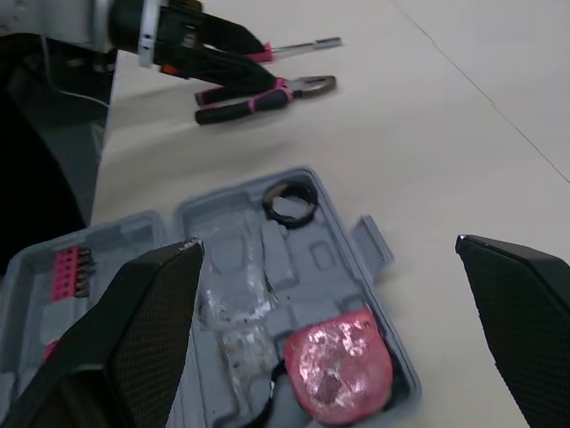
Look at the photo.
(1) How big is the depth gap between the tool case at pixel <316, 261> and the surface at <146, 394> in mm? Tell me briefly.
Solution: That's about 206 millimeters.
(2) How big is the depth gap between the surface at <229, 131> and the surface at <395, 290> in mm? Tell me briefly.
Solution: That's about 136 millimeters.
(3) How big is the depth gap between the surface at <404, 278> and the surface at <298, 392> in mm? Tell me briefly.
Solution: That's about 50 millimeters.
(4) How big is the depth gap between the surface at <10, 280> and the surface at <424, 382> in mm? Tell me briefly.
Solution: That's about 63 millimeters.
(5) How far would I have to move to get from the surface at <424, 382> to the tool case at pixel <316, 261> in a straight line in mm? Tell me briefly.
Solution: 103 millimeters or so.
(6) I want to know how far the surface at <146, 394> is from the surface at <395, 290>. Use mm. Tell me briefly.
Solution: 219 millimeters
